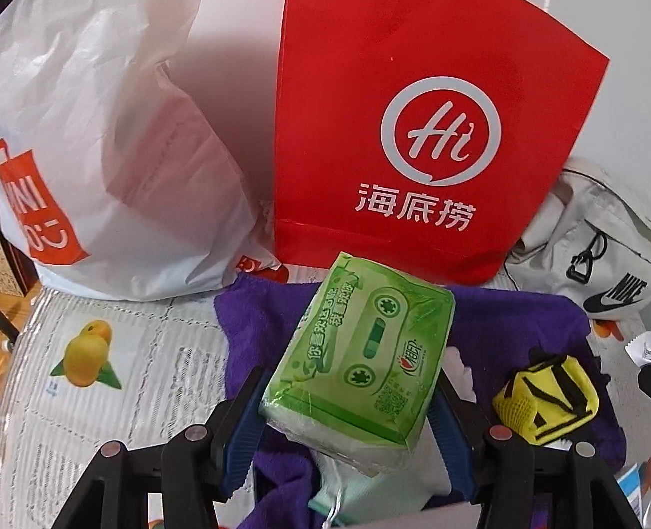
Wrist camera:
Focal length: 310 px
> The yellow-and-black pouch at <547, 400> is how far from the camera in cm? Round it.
20 cm
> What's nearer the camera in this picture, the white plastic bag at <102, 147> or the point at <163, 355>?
The white plastic bag at <102, 147>
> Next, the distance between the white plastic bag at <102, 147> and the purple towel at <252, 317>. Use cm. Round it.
15 cm
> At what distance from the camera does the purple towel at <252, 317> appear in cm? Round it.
21 cm
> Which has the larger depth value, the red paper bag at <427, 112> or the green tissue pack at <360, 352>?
The red paper bag
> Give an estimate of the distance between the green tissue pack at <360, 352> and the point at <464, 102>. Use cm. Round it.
17 cm
